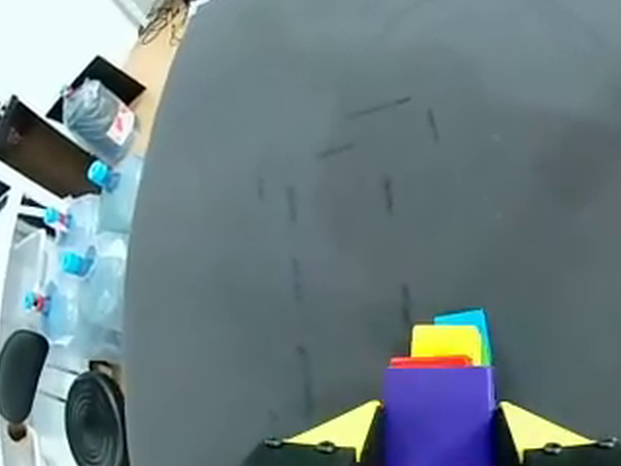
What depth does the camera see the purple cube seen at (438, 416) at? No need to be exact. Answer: 102 mm.
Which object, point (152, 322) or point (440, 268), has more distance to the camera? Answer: Point (152, 322).
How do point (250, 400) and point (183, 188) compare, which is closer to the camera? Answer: Point (250, 400).
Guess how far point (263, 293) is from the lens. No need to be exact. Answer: 335 mm.
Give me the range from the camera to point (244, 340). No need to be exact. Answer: 328 mm.
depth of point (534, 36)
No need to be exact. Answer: 315 mm.
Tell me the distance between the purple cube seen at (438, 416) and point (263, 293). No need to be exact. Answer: 244 mm.
